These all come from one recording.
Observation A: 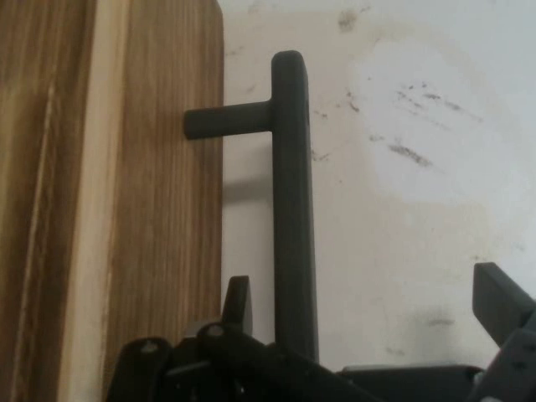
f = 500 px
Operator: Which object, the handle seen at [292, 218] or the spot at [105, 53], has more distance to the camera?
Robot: The handle seen at [292, 218], I'd say.
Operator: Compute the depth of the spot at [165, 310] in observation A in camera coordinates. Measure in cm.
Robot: The depth is 19.3 cm.
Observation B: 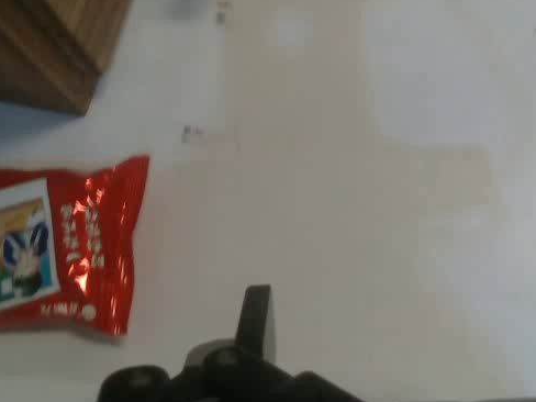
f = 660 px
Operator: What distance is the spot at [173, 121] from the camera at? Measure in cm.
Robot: The spot at [173, 121] sits about 35.4 cm away.
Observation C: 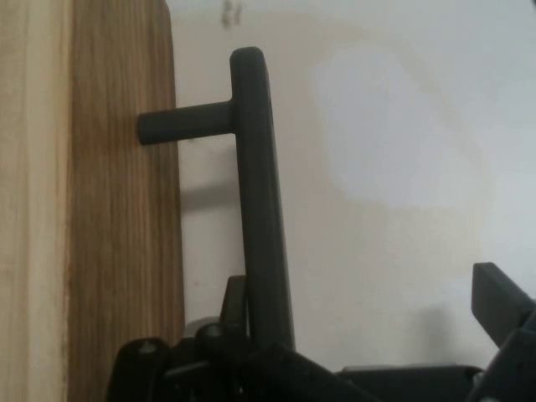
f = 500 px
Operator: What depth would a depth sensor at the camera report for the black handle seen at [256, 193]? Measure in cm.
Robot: I'd say 18.8 cm.
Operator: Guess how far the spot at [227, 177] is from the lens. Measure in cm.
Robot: About 27.0 cm from the camera.
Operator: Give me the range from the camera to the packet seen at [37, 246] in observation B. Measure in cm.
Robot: It's roughly 32.0 cm from the lens.
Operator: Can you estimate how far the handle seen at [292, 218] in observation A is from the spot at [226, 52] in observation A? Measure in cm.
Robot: Just about 14.5 cm.
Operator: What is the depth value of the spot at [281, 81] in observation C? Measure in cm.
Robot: 28.1 cm from the camera.
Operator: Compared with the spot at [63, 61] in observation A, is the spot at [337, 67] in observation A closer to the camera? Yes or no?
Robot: No.
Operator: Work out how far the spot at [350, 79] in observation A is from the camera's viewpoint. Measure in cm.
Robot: Looks like 28.6 cm.
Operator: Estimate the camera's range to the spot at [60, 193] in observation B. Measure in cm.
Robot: Estimated at 32.8 cm.
